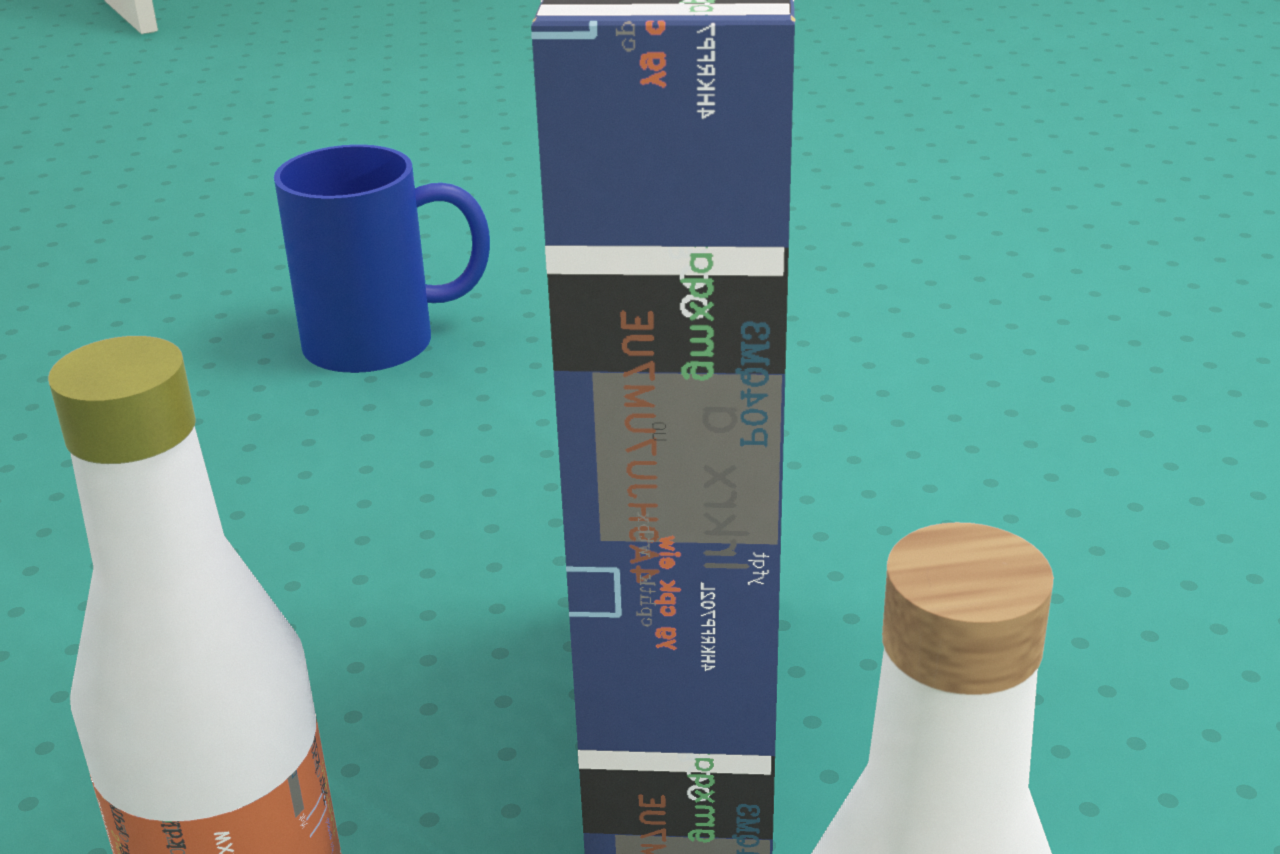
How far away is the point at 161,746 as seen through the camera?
15.07 inches

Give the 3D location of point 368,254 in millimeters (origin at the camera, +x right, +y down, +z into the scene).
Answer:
(-137, -87, 785)

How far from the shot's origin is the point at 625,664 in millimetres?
436

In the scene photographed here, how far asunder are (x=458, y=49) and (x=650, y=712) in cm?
91.7

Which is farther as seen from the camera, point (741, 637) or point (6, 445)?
point (6, 445)

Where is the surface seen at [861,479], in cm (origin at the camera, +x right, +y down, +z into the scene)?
(10.3, 2.4, 72.2)

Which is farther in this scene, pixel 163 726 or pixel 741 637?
pixel 741 637

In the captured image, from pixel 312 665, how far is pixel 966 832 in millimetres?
375

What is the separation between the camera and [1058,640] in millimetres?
621

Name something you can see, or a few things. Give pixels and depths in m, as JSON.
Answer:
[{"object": "bottle", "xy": [179, 632], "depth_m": 0.378}]

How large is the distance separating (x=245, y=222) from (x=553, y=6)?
0.677 m

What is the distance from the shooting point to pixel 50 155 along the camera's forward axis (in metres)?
1.090

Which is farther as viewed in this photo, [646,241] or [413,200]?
[413,200]

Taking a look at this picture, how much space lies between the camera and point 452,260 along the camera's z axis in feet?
3.052

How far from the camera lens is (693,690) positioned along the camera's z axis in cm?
43.9

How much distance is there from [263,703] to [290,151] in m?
0.755

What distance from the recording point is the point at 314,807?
1.388 feet

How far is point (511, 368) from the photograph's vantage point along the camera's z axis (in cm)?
81.8
